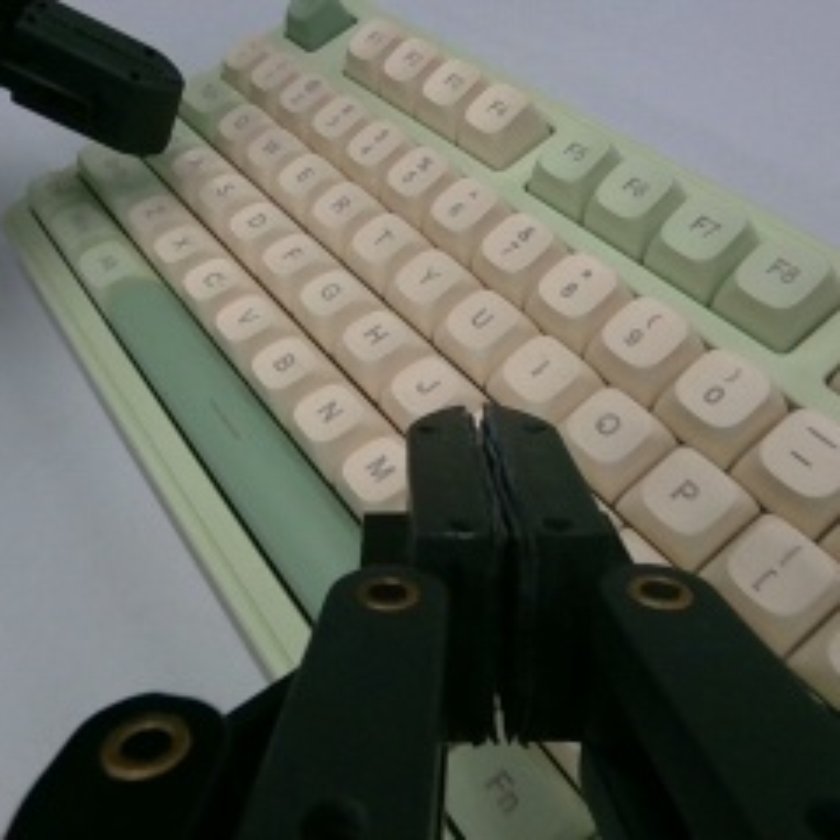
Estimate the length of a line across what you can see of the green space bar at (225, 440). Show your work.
Real span ~ 1.7 cm
Edges: (201, 459), (265, 410)
Span in pixels = sqrt((265 - 201)**2 + (459 - 410)**2) = 81 px
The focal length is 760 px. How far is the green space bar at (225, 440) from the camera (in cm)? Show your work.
Distance = focal length * real span / span in pixels = 760 * 1.7 / 81 = 16.0 cm
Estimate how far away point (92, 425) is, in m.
0.21
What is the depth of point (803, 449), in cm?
12.9
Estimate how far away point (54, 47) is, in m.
0.19
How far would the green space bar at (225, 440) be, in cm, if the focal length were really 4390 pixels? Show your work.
Distance = focal length * real span / span in pixels = 4390 * 1.7 / 81 = 92.1 cm
